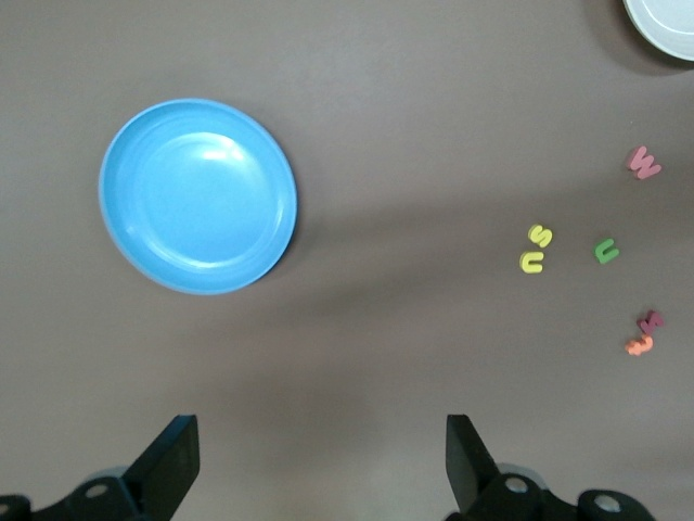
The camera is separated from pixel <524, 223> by 0.468 m.
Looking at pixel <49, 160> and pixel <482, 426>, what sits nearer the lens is pixel <49, 160>.
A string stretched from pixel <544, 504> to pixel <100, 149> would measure 0.484 m.
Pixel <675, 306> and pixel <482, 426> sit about 0.275 m from each other.
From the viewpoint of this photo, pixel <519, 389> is 0.527 m away.
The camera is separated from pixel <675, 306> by 0.503 m.
